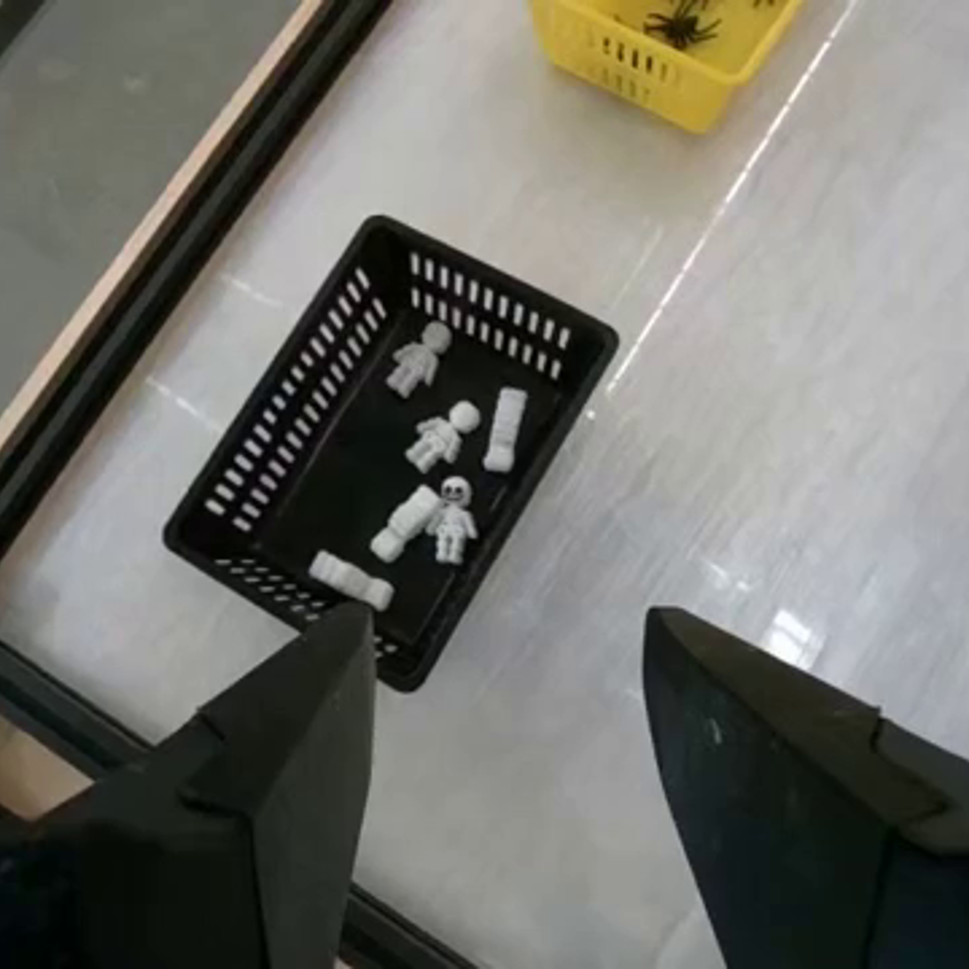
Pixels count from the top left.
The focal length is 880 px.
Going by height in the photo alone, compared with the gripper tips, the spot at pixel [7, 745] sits lower.
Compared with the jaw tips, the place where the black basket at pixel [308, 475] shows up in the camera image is higher.
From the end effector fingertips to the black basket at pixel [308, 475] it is 27.6cm.
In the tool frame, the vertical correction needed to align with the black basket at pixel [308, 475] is 6.6cm down.
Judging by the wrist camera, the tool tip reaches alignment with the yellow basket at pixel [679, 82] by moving up.
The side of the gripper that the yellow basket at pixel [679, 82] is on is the right.
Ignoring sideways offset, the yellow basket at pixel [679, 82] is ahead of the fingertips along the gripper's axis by 30.9cm.
